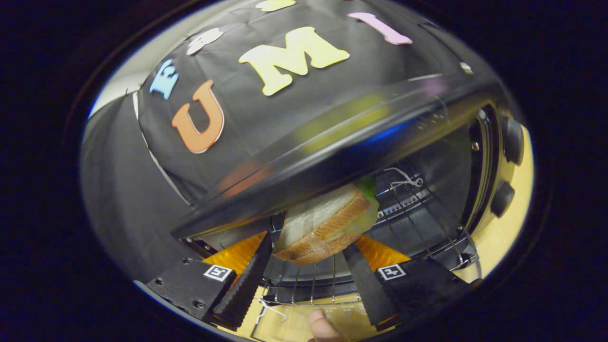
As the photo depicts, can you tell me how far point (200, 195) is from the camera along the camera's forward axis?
2.048ft

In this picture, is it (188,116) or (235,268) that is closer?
(235,268)

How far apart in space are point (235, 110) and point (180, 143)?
1.228 ft

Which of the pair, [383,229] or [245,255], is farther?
[383,229]

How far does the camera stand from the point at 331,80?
39.2 cm

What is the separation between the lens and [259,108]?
459 millimetres

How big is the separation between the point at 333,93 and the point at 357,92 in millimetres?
77

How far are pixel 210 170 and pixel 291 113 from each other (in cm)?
42.6

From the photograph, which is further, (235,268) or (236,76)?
(236,76)

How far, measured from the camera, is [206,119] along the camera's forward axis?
498 mm

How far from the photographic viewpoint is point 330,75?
385mm

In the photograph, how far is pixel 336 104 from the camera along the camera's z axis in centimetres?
41.8

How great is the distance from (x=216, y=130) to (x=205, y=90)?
9.59 inches

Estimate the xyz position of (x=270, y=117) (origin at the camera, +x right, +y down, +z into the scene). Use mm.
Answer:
(-120, -224, 464)

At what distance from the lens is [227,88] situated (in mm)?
446

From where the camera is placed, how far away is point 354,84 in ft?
1.259

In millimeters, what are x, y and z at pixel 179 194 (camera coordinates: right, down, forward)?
(-687, 102, 617)

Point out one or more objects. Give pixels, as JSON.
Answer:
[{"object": "sandwich", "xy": [323, 223]}, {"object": "table", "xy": [515, 199]}, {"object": "oven", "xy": [361, 137]}, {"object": "thin white string", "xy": [281, 314]}]
